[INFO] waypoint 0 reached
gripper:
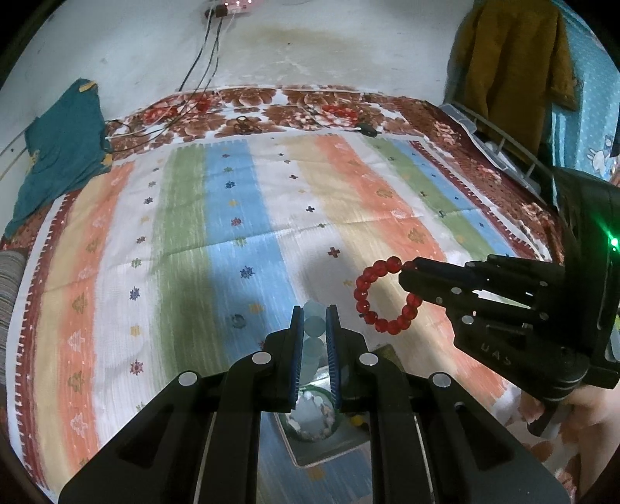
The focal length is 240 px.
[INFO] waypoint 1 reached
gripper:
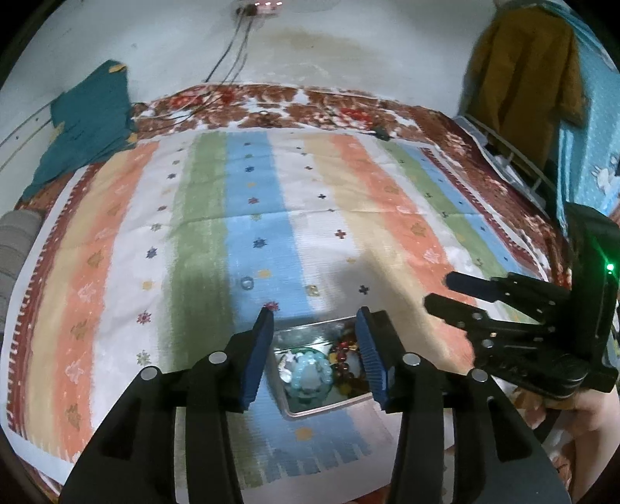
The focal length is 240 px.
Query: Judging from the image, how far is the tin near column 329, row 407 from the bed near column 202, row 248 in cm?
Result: 29.5cm
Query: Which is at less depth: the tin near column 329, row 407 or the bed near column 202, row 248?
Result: the tin
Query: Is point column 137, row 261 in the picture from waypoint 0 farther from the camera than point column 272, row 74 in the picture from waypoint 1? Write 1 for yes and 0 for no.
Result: 0
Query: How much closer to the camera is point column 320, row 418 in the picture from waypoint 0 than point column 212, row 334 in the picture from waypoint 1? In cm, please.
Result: 4.1cm
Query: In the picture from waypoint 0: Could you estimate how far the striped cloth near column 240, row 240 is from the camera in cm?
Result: 37.9cm
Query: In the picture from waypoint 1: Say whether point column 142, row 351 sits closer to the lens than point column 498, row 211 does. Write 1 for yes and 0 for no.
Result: 1
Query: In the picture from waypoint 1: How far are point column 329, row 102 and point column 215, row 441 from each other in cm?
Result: 102.6cm
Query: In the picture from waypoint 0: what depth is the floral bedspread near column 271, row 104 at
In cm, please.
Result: 73.9cm
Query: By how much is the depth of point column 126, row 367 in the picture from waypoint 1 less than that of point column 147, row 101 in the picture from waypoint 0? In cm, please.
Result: 39.8cm
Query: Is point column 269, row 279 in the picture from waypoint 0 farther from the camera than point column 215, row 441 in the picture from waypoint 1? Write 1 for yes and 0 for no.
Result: 1
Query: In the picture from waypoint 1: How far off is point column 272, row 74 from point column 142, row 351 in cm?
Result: 102.2cm
